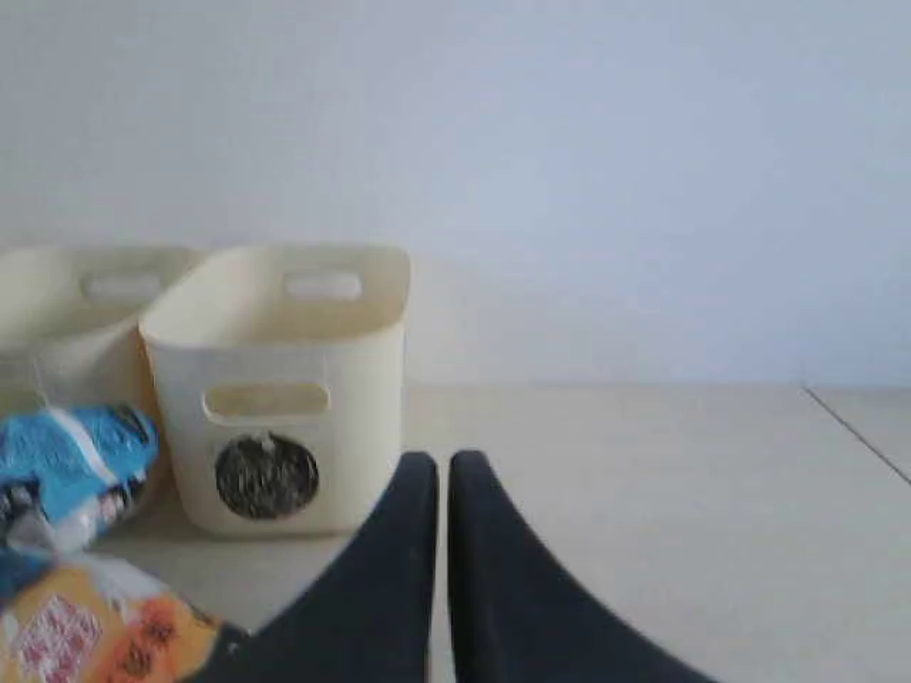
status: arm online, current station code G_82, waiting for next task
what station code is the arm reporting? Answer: the arm is reporting station code G_82.
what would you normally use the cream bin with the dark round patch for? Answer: storing or sorting small items
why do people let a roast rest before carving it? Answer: resting lets the juices settle back into the meat so less runs out when you cut it.
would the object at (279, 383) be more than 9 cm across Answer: Yes.
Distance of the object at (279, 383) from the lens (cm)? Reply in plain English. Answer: The distance between the camera and the object at (279, 383) comes out to 44.1 cm.
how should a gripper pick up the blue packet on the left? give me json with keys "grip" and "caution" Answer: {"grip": "pinch it gently across the middle or by a loose edge", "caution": "it looks soft and crinkly, so don't squeeze too hard"}
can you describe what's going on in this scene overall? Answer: two cream bins with cut-out handles sit on a pale surface against a plain, light wall. some colorful packets, one blue and one orange, lie on the left side near the bins. dark gripper fingers reach in from the bottom, and the right side of the surface is mostly empty.
